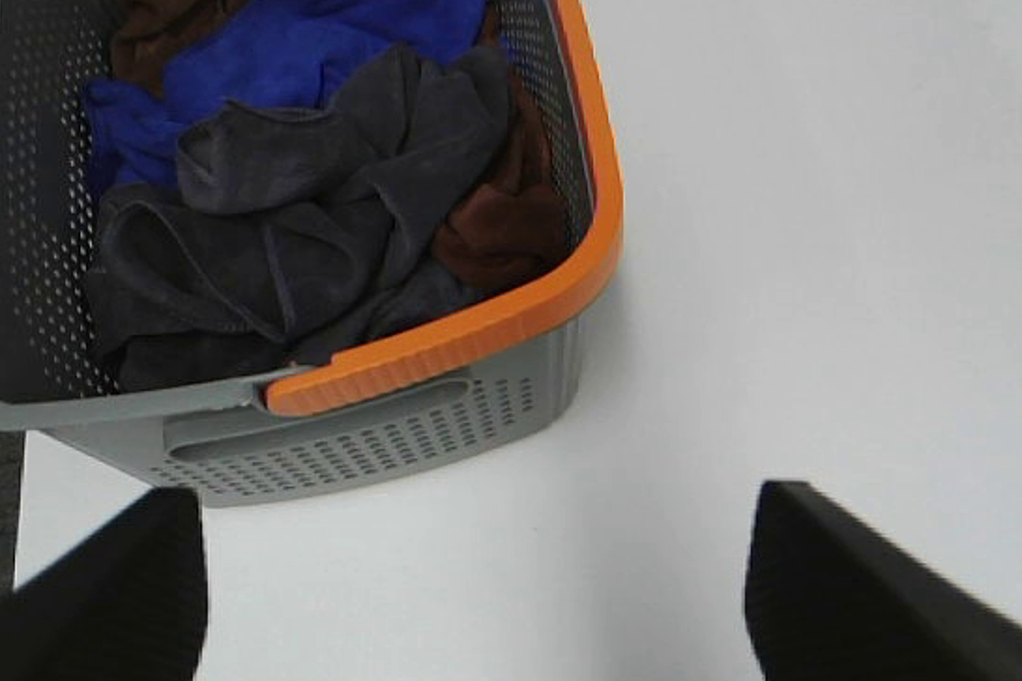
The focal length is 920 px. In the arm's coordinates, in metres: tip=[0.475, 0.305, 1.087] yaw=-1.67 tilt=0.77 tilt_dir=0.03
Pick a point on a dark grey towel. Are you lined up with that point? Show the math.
Dark grey towel: pixel (291, 217)
Going straight down, the gripper lands at: (545, 661)
Offset right in the image ≈ -0.120 m
Offset up in the image ≈ 0.205 m
Image right, in the arm's axes = (cos(yaw), sin(yaw)) = (cos(-1.67), sin(-1.67)) = (-0.099, -0.995)
Image up, in the arm's axes = (-sin(yaw), cos(yaw)) = (0.995, -0.099)
Move = offset right × image right + offset up × image up = -0.120 × (-0.099, -0.995) + 0.205 × (0.995, -0.099) = (0.216, 0.099) m
Goal = tip + move = (0.475, 0.305) + (0.216, 0.099) = (0.691, 0.404) m
Length of the move = √(0.216² + 0.099²) = 0.238 m
Lined up (within 0.02 m)? 0.238 ≥ 0.02, so no
